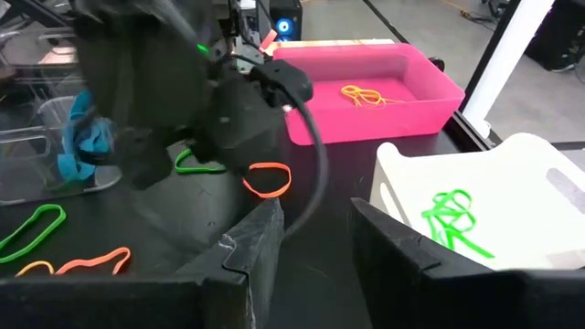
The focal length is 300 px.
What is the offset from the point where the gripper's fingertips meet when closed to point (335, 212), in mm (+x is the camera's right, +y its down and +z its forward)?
(41, 39, 233)

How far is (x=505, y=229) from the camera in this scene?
0.319 metres

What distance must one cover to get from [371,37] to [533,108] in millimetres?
1498

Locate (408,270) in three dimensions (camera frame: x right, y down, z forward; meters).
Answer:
(0.026, 0.024, 0.065)

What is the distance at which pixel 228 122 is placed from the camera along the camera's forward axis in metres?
0.210

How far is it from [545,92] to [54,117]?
2.915 metres

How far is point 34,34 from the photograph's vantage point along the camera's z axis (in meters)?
0.430

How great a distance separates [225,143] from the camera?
20.9cm

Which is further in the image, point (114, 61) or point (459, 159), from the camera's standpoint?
point (459, 159)

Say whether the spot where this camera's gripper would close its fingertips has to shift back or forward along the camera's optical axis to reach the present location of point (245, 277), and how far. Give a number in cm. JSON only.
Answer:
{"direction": "back", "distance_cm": 5.3}

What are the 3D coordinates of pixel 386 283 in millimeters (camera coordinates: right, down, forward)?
(24, 31, 76)

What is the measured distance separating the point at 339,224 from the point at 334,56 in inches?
12.61

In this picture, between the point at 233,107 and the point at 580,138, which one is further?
the point at 580,138

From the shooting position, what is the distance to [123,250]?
29.5 centimetres

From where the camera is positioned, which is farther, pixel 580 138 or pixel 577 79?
pixel 577 79

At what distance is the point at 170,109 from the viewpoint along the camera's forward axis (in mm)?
160

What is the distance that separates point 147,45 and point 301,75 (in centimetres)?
17.2

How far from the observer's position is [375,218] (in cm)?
8.7

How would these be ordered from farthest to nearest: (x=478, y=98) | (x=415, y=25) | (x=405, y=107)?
(x=415, y=25) > (x=478, y=98) > (x=405, y=107)

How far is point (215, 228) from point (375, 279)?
0.263m

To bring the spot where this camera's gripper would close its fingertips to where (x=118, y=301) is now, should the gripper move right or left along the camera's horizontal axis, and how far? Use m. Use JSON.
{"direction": "left", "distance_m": 0.030}

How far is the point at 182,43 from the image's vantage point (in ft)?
0.462

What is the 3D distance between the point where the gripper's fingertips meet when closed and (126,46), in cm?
11.7

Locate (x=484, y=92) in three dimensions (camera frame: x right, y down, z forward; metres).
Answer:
(1.055, -0.379, 1.603)

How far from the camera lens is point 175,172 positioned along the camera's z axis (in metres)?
0.379

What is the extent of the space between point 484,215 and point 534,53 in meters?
3.122

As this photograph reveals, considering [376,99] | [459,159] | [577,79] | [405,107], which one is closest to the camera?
[459,159]
